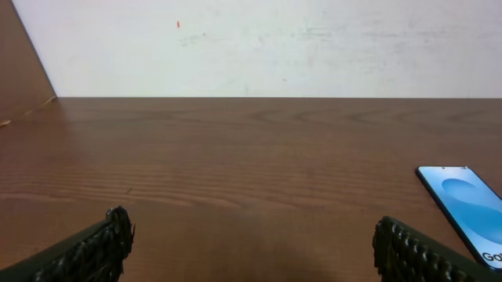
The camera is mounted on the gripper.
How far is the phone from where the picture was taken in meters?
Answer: 0.309 metres.
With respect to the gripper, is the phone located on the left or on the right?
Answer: Right.
